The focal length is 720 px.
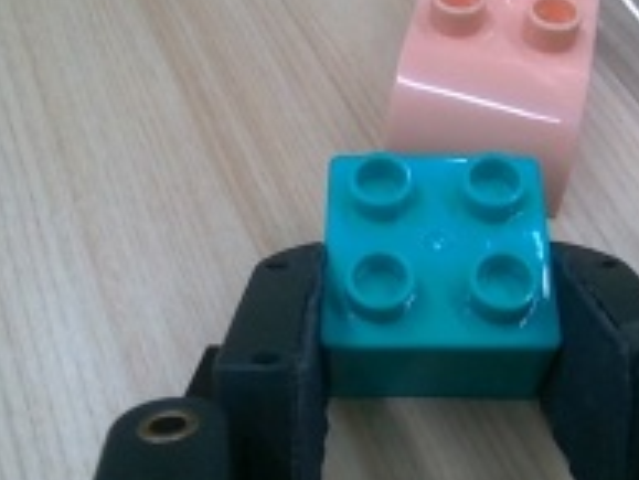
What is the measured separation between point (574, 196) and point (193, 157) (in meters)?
0.07

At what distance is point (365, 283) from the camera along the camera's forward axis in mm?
82

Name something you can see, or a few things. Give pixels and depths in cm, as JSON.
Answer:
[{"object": "peach-pink block", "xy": [494, 54], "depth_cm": 11.6}, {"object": "teal block", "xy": [438, 273], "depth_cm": 8.3}]

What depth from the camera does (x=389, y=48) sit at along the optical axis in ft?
0.48

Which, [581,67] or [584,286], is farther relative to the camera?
[581,67]

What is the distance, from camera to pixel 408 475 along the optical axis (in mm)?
102

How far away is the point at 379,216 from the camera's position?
0.283ft

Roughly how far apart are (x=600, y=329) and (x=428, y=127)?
5.3 cm

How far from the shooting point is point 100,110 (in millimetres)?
143

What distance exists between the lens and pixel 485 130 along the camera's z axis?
0.370 feet

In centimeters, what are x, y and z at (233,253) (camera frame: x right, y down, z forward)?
(-1.4, 0.2, 12.4)

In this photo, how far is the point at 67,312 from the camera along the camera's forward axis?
0.12 metres

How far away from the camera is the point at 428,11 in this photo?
12.3cm

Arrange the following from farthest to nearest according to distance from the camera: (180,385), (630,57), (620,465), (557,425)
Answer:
(630,57) → (180,385) → (557,425) → (620,465)

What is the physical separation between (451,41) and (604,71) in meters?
0.04

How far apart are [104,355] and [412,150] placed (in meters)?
0.06

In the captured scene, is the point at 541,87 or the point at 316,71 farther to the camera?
the point at 316,71

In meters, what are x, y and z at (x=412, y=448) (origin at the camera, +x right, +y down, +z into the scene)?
(0.014, 0.030, 0.104)
